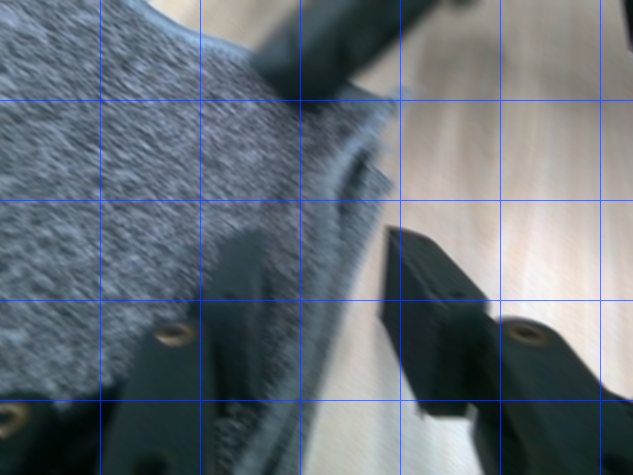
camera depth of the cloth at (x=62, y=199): 79 mm
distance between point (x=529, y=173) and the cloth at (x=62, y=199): 161 mm
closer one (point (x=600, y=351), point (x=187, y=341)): Point (x=187, y=341)
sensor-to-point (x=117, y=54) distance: 100 mm
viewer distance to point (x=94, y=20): 107 mm
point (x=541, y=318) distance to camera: 141 mm
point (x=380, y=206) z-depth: 140 mm
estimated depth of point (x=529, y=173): 172 mm
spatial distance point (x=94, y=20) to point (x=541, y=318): 156 mm
